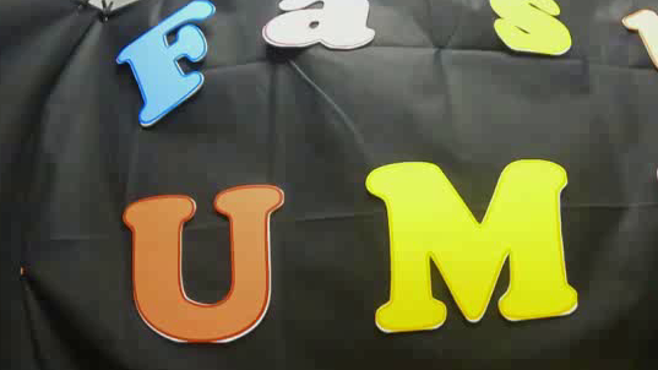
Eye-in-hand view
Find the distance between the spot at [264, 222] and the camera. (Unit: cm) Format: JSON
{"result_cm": 64.2}
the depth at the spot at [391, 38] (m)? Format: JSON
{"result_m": 0.749}
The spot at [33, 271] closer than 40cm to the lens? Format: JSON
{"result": false}
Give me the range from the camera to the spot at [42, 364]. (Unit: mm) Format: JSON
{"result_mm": 576}
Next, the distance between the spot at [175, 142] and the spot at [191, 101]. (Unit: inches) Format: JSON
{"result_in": 4.2}
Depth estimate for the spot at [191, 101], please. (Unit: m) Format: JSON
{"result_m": 0.762}
